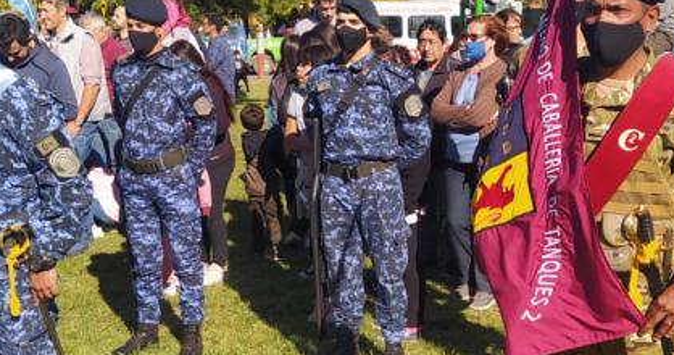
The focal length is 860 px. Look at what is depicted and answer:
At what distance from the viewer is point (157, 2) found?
565cm

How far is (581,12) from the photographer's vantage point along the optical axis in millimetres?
3062

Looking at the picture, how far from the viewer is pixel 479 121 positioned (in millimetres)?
6027

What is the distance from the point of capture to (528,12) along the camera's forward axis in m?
6.93

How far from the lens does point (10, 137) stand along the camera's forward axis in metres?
3.77

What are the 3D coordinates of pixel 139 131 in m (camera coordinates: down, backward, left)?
(-0.30, -5.62, 1.28)

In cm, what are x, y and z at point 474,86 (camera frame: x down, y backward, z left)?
(-65, -609, -99)

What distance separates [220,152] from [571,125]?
4860 mm

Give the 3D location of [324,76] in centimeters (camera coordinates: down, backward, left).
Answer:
(-63, -532, 7)

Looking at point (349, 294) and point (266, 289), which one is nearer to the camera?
point (349, 294)

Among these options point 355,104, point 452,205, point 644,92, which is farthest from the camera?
point 452,205

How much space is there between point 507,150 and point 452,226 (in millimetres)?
3485

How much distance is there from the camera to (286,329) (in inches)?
256

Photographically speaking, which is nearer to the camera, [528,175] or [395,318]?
[528,175]

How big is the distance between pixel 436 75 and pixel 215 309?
2.57 meters

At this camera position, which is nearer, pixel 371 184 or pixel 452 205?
pixel 371 184

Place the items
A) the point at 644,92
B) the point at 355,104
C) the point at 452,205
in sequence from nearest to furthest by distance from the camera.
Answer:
the point at 644,92, the point at 355,104, the point at 452,205

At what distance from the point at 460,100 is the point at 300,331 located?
6.81 ft

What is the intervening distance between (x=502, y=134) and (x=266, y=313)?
4070 millimetres

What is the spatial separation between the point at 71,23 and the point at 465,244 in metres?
4.42

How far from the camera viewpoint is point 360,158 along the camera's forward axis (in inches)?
207

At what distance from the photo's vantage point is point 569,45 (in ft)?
9.39

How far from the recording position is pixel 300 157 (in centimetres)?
689
